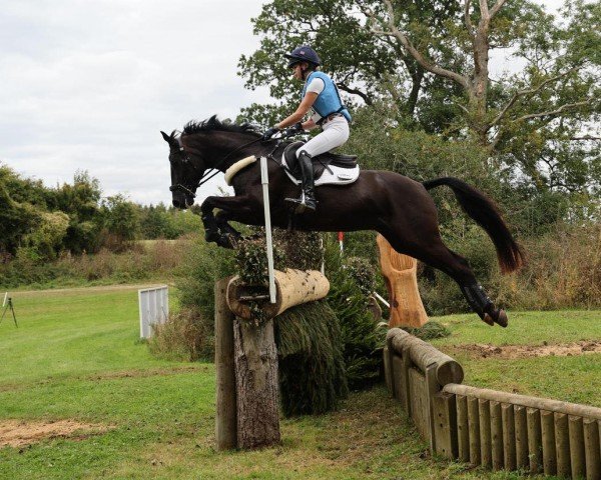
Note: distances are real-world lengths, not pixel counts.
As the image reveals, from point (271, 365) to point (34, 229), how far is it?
31820mm

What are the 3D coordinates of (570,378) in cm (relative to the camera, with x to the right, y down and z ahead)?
(260, 133, 718)

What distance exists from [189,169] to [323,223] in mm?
1313

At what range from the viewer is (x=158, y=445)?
23.5ft

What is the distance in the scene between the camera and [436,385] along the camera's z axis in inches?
216

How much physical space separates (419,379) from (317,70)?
2754 millimetres

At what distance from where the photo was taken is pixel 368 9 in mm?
28781

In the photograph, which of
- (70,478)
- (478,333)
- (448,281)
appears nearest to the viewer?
(70,478)

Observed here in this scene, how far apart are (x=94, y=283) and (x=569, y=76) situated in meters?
21.6

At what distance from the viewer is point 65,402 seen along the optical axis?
965 cm

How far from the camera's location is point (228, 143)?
654 cm

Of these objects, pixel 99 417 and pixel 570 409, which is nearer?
pixel 570 409

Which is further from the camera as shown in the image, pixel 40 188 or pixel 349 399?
pixel 40 188

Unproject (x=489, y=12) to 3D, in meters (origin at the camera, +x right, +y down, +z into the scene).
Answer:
(6.28, -7.58, 24.83)

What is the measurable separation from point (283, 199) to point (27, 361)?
1054 cm

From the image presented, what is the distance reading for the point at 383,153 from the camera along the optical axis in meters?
21.1

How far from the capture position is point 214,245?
14547mm

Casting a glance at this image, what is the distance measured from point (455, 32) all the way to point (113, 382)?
57.6ft

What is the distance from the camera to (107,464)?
652cm

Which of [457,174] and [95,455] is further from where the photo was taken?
[457,174]

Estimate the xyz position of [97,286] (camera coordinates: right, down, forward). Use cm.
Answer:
(-896, 206, 3297)

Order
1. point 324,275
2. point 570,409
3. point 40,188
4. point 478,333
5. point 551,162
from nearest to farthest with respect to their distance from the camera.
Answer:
point 570,409 < point 324,275 < point 478,333 < point 551,162 < point 40,188

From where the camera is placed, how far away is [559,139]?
24.9 metres
